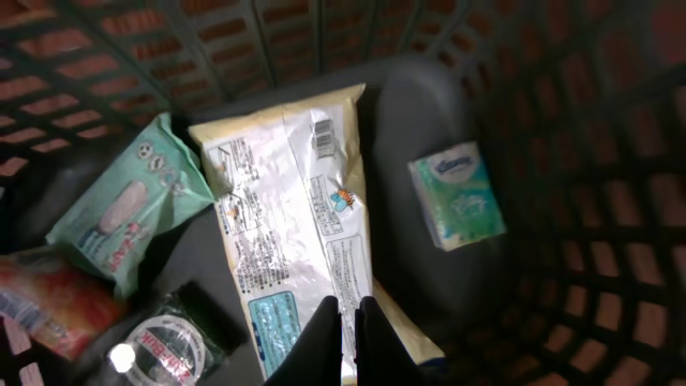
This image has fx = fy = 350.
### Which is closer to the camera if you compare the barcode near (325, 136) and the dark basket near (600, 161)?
That's the dark basket.

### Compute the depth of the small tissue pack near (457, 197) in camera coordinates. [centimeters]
The camera is 26 centimeters from the small tissue pack near (457, 197).

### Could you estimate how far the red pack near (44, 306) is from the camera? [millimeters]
Around 207 millimeters.

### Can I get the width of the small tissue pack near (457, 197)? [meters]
Somewhere near 0.05 meters.

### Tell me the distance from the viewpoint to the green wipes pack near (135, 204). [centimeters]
Roughly 23 centimeters.

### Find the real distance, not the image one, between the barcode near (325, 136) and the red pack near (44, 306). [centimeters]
My estimate is 20 centimeters.

